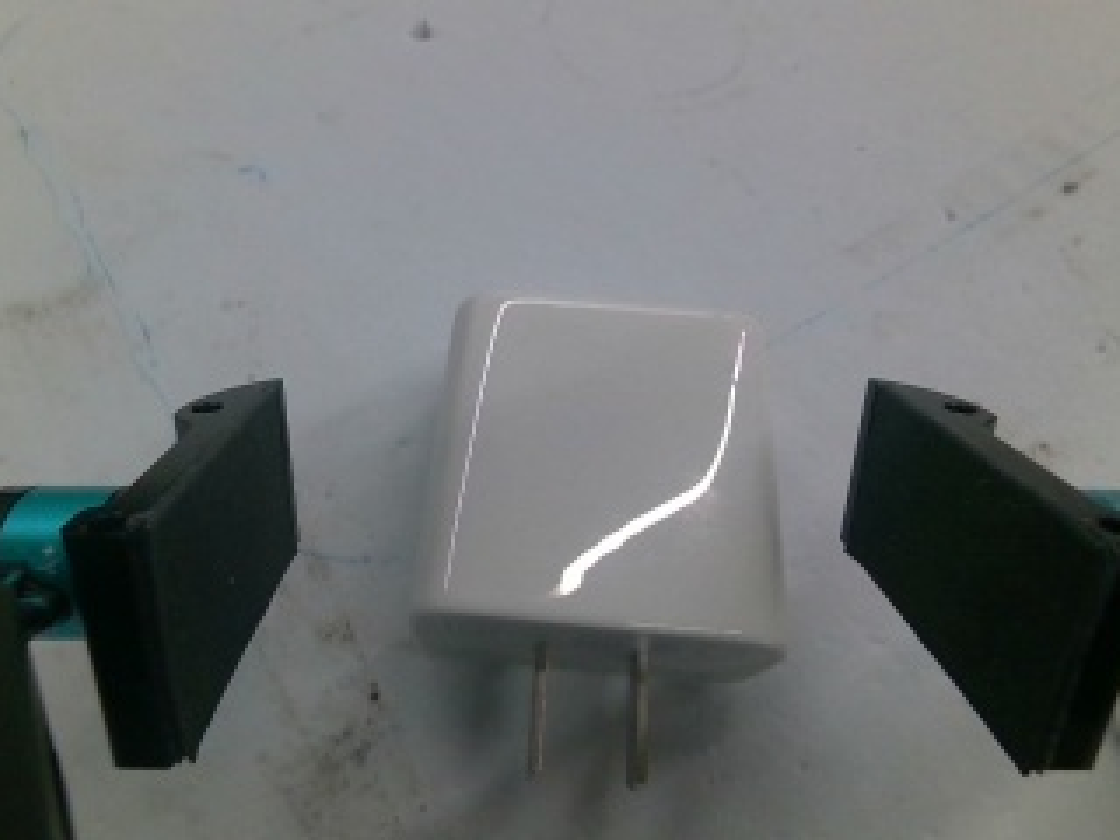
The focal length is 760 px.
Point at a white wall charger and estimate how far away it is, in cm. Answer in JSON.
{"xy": [603, 481], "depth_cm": 9.7}
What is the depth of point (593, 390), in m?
0.104
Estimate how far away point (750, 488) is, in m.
0.098
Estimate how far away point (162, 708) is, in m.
0.069
